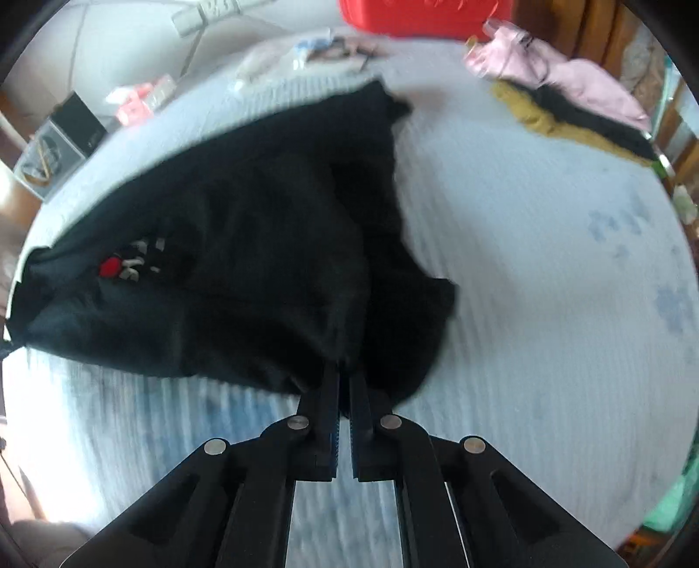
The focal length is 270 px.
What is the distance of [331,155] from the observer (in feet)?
0.606

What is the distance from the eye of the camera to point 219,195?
183mm

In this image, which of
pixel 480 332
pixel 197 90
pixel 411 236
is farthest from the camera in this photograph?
pixel 197 90

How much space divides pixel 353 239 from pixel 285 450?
11.8 cm

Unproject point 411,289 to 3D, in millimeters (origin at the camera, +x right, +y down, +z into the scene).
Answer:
(37, -5, 147)

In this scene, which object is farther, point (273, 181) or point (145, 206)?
point (145, 206)

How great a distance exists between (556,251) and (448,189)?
0.311ft

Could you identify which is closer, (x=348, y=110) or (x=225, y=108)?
(x=348, y=110)

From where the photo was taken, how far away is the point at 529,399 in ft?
0.414

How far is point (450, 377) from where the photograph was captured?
13.8 centimetres

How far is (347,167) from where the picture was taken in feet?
0.592

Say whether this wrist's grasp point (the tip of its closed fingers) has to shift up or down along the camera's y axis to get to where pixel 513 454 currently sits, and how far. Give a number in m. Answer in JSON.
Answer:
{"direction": "down", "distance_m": 0.056}

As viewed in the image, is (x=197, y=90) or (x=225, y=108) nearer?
(x=225, y=108)

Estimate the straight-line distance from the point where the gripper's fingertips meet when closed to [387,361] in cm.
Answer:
2.2

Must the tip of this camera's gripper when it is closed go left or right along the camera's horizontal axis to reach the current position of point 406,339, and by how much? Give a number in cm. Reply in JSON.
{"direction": "right", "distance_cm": 3.2}

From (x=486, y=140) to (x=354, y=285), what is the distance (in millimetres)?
189

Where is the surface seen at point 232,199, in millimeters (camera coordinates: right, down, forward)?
(-85, -74, 180)

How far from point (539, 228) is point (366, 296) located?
144 millimetres

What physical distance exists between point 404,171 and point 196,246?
0.548 feet

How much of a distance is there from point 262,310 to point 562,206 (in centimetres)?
24.3

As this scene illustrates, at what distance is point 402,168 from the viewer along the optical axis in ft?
0.610

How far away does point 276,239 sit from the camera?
0.538 feet

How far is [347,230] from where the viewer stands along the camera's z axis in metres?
0.156

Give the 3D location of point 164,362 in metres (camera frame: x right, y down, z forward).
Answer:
(-0.124, 0.044, 0.152)

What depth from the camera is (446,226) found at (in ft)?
0.546

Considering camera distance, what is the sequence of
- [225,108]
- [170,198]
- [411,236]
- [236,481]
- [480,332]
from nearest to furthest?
[236,481], [480,332], [411,236], [170,198], [225,108]

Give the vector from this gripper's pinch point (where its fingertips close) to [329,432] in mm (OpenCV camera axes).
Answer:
(-6, 5, -53)
